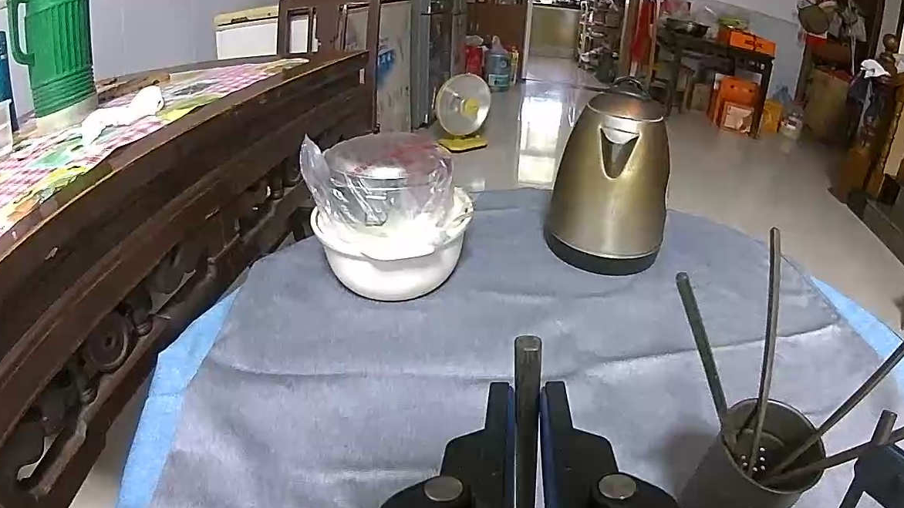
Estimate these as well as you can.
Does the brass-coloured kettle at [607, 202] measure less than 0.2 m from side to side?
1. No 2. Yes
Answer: 2
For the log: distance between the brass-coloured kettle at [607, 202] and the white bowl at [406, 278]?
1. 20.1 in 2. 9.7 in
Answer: 2
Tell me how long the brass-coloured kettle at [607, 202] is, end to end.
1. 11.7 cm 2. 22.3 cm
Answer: 2
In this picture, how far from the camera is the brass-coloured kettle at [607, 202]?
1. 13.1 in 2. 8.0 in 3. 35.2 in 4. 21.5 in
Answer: 4
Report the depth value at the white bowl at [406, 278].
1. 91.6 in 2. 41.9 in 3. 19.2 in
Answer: 3
